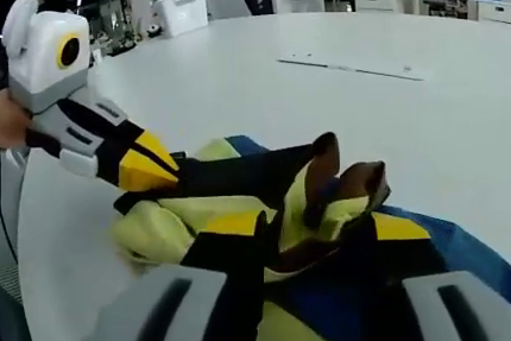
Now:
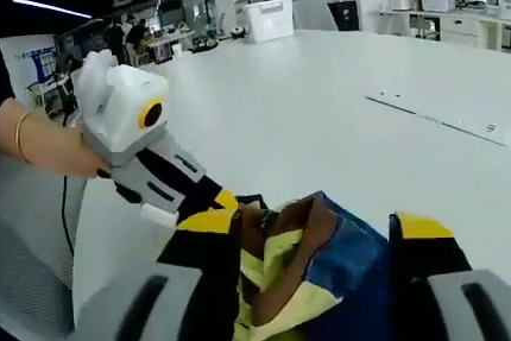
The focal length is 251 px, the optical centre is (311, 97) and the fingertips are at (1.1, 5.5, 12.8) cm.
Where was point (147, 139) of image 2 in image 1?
[68, 86]
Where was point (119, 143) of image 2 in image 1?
[38, 83]
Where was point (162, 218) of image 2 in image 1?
[83, 165]
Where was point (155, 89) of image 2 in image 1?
[72, 24]
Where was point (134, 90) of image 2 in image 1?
[52, 24]
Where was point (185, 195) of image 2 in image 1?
[104, 138]
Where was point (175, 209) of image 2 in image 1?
[92, 152]
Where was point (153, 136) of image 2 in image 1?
[74, 84]
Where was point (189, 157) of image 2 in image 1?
[110, 104]
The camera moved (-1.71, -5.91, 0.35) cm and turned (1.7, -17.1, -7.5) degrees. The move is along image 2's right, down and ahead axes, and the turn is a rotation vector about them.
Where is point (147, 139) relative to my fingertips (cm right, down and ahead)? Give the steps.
Same point in image 1: (68, 86)
Lens distortion: too large to triangulate
Depth ≈ 17.7 cm
Right of the camera ≈ -13.8 cm
Down from the camera ≈ 3.5 cm
Offset = (right, down, depth) - fingertips = (-13.8, 3.5, 17.7) - (1.1, 5.5, 12.8) = (-14.9, -2.0, 4.9) cm
Would closing now pinch that exact spot? no
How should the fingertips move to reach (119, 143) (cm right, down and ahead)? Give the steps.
Same point in image 1: (38, 83)
Lens distortion: too large to triangulate
Depth ≈ 14.0 cm
Right of the camera ≈ -13.9 cm
Down from the camera ≈ 3.3 cm
Offset = (right, down, depth) - fingertips = (-13.9, 3.3, 14.0) - (1.1, 5.5, 12.8) = (-15.0, -2.2, 1.2) cm
Would closing now pinch that exact spot? no
